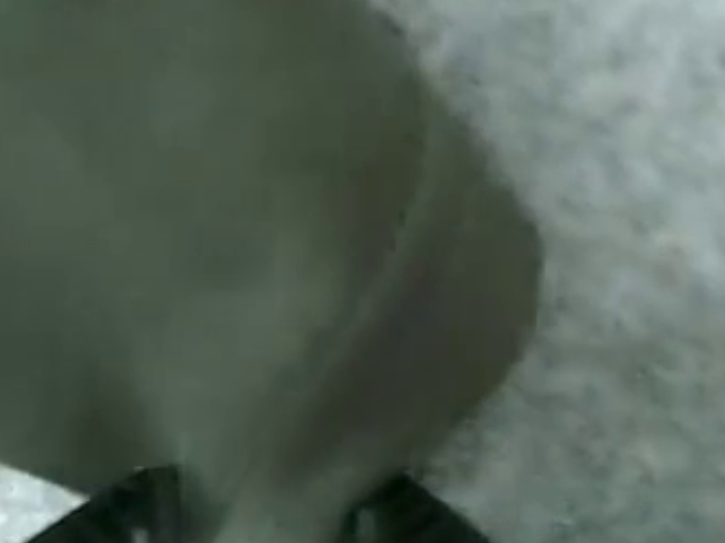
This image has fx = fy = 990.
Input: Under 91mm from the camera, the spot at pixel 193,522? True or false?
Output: false
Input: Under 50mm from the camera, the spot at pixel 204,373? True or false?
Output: false
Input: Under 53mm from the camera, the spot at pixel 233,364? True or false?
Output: false
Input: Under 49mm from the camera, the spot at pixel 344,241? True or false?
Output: false
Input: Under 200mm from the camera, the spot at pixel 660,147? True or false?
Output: true
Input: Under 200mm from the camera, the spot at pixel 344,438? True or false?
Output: true
